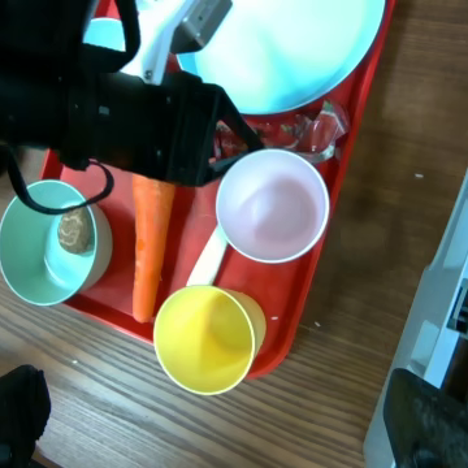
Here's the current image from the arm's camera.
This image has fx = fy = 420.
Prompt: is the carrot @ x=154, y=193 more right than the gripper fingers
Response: No

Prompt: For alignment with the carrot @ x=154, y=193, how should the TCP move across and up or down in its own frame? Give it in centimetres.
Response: 5 cm left / 5 cm down

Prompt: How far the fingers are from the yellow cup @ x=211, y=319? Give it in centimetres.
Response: 27 cm

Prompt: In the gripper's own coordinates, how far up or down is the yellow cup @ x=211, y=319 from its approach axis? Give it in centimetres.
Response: 15 cm down

